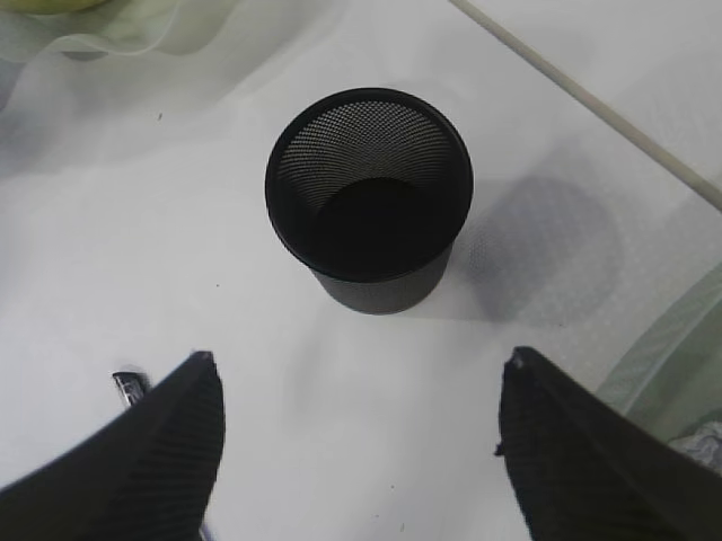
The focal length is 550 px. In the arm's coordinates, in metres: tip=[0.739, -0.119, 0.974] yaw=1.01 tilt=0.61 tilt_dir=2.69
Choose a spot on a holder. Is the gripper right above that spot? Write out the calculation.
Holder: at (371, 197)
Where the gripper would land: (378, 356)
Offset right in the image: about -0.003 m
Offset up in the image: about 0.091 m
Image right, in the arm's axes = (cos(yaw), sin(yaw)) = (cos(1.01), sin(1.01)) = (0.532, 0.847)
Image up, in the arm's axes = (-sin(yaw), cos(yaw)) = (-0.847, 0.532)
Move = offset right * image right + offset up * image up = -0.003 * (0.532, 0.847) + 0.091 * (-0.847, 0.532) = (-0.079, 0.046) m
Target = tip + move = (0.739, -0.119) + (-0.079, 0.046) = (0.660, -0.073) m
Length of the move = sqrt((-0.079)^2 + 0.046^2) = 0.091 m
Lined up (within 0.02 m)? 0.091 >= 0.02, so no
